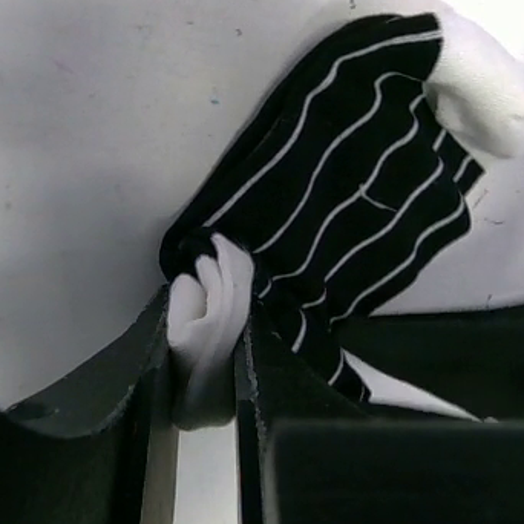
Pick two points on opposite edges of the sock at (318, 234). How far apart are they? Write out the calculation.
Physical size: about 12.0 cm
Opposite edges: (199, 425), (456, 14)
Apparent size = sqrt((456 - 199)^2 + (425 - 14)^2) = 485 px
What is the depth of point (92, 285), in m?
0.148
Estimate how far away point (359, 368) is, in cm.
18.5
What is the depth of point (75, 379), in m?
0.088
